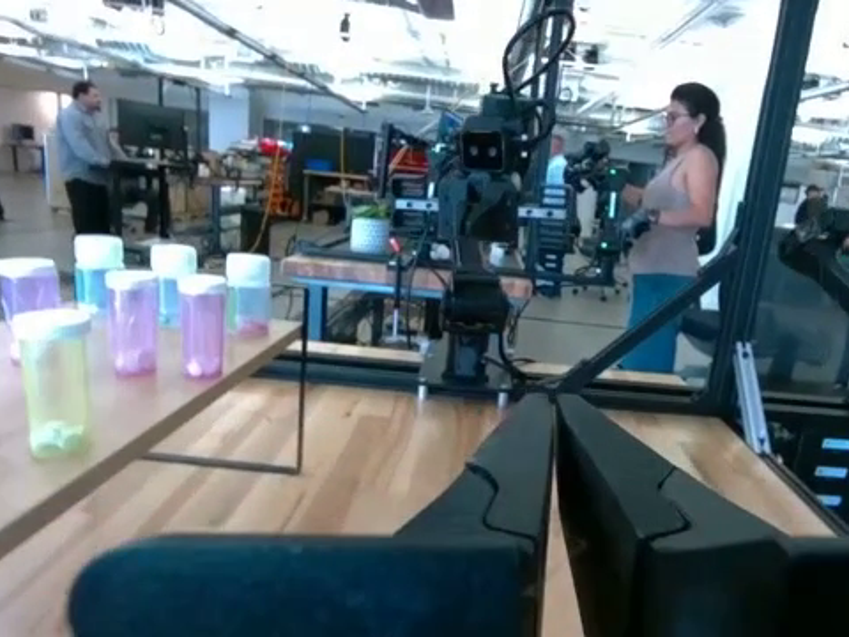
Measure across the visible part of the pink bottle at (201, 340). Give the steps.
Actual span ≈ 6.3 cm
Edges: (201, 275), (201, 377)
Apparent span = 377 − 275 = 102 px
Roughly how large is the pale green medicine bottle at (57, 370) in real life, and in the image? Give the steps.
Actual span ≈ 6.3 cm
Edges: (49, 310), (70, 454)
Apparent span = √((70 − 49)² + (454 − 310)²) = 146 px
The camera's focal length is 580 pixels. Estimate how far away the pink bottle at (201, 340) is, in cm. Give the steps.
Distance from the camera = focal length × actual span ÷ apparent span = 580 × 6.3 ÷ 102 = 35.8 cm
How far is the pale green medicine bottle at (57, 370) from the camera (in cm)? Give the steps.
Distance from the camera = focal length × actual span ÷ apparent span = 580 × 6.3 ÷ 146 = 25.0 cm
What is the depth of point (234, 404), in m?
0.668
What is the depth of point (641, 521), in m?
0.063
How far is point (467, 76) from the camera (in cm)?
429.1
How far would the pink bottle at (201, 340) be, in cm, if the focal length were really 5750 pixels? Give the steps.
Distance from the camera = focal length × actual span ÷ apparent span = 5750 × 6.3 ÷ 102 = 355.1 cm
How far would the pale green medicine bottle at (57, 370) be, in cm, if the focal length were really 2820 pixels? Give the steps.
Distance from the camera = focal length × actual span ÷ apparent span = 2820 × 6.3 ÷ 146 = 121.7 cm
